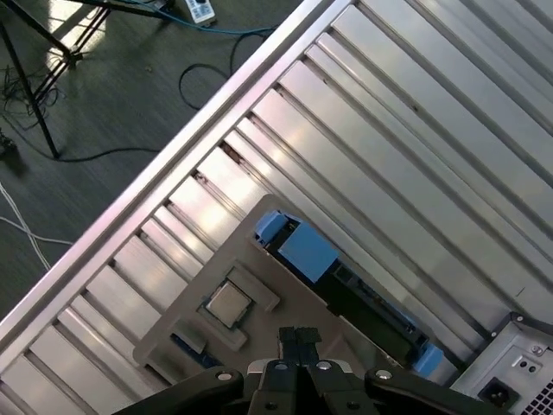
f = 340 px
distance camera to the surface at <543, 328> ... 294 mm.
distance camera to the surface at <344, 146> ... 345 mm.
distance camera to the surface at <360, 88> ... 346 mm.
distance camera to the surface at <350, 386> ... 101 mm.
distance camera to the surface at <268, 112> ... 344 mm.
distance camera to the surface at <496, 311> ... 339 mm.
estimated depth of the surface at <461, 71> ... 347 mm.
